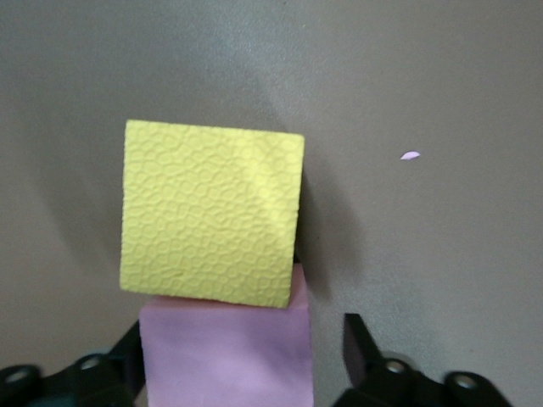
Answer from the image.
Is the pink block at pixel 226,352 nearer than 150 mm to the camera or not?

Yes.

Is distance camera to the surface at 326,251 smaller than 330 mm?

Yes.

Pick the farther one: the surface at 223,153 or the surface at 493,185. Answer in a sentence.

Of the surface at 223,153 and the surface at 493,185, the one with the larger depth is the surface at 493,185.

